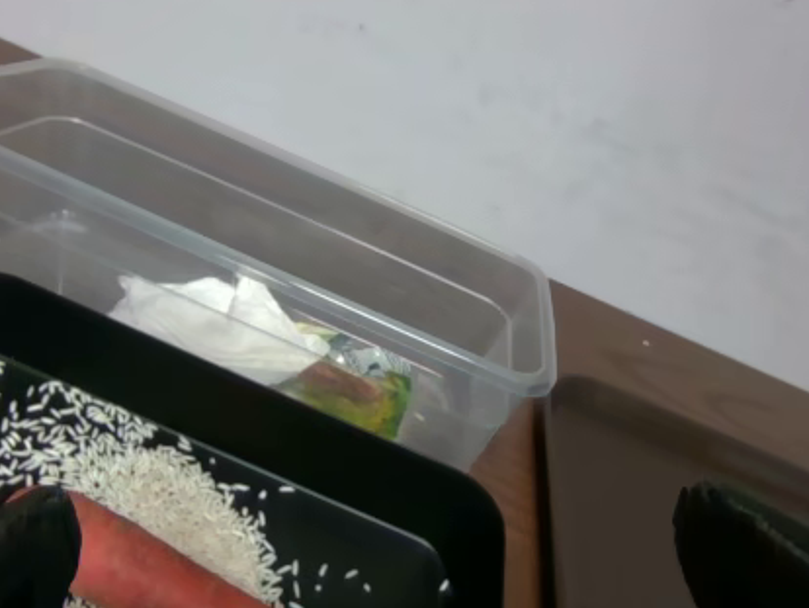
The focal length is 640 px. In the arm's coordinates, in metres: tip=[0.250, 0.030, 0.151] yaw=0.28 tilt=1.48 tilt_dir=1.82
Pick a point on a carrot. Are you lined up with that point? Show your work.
Carrot: pixel (172, 575)
Where the gripper would land if lowered vertically: below the picture
Offset right in the picture ≈ -0.021 m
Offset up in the picture ≈ 0.069 m
Picture right, in the arm's axes = (cos(yaw), sin(yaw)) = (cos(0.28), sin(0.28)) = (0.961, 0.276)
Picture up, in the arm's axes = (-sin(yaw), cos(yaw)) = (-0.276, 0.961)
Move = offset right × picture right + offset up × picture up = -0.021 × (0.961, 0.276) + 0.069 × (-0.276, 0.961) = (-0.039, 0.061) m
New position = tip + move = (0.250, 0.030) + (-0.039, 0.061) = (0.211, 0.091) m
Distance to move = √((-0.039)² + 0.061²) = 0.072 m
Lined up (within 0.02 m)? 0.072 ≥ 0.02, so no
